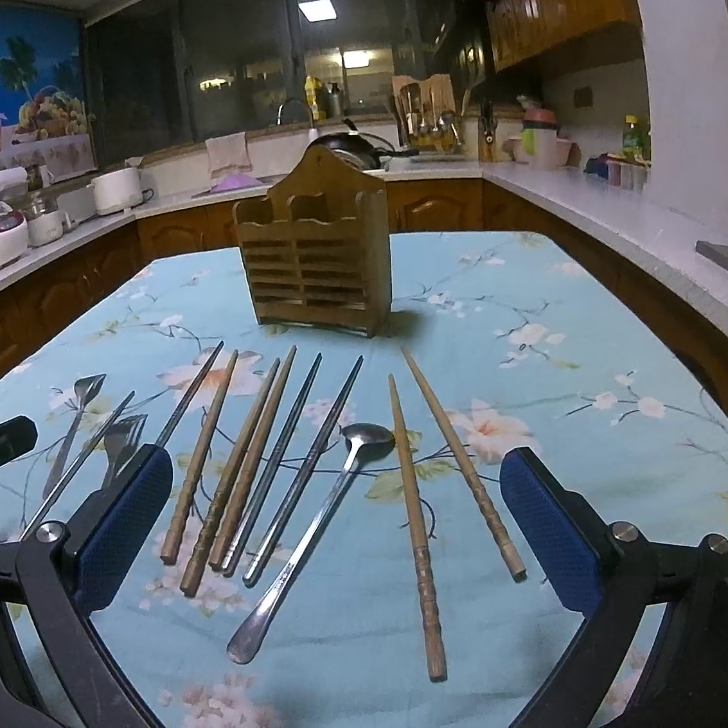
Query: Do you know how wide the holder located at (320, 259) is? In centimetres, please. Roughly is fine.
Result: 16cm
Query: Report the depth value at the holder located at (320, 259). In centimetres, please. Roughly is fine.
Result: 37cm
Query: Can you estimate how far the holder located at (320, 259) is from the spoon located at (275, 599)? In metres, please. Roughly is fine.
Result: 0.29m
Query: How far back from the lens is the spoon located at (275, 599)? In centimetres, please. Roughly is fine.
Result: 16cm
